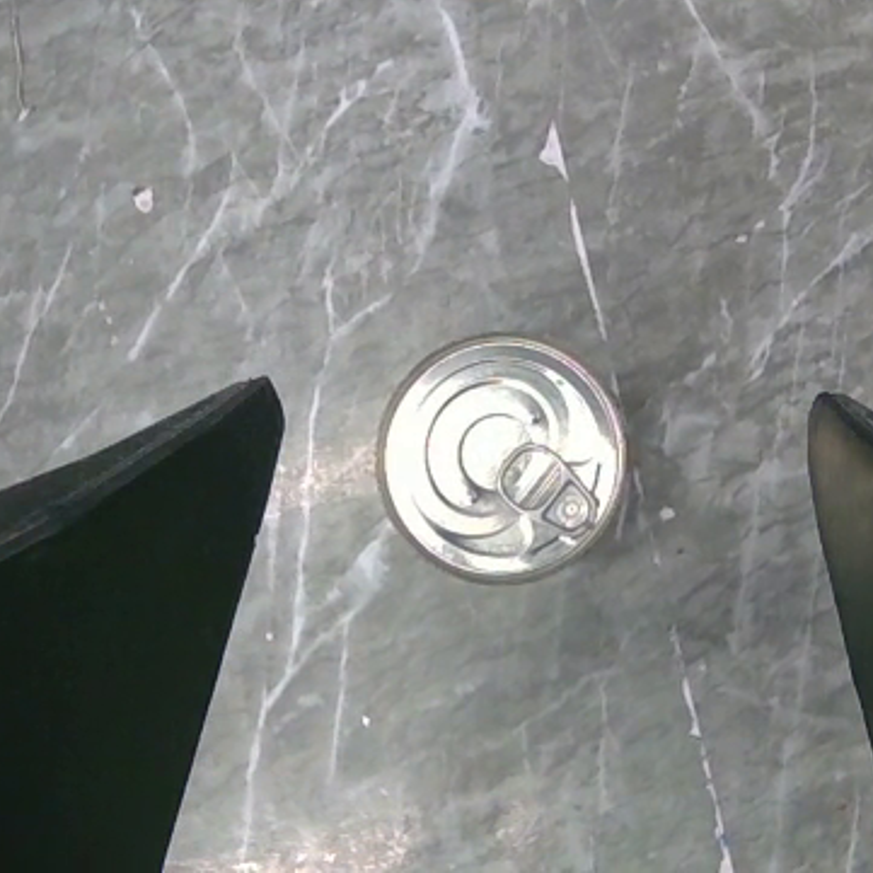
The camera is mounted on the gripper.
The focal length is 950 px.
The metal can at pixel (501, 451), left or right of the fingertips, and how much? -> My estimate is 1.8 cm to the left.
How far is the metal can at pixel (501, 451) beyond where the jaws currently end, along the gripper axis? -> Looks like 6.4 cm.
